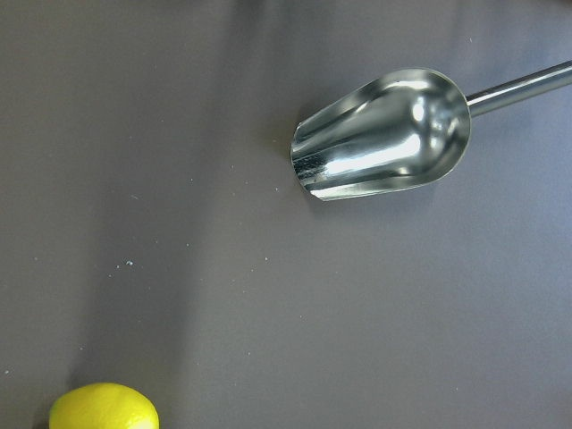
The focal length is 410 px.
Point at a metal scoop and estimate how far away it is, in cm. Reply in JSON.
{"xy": [384, 147], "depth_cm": 35.3}
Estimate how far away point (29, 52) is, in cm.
35.1
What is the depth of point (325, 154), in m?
0.357
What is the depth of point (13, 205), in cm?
35.4
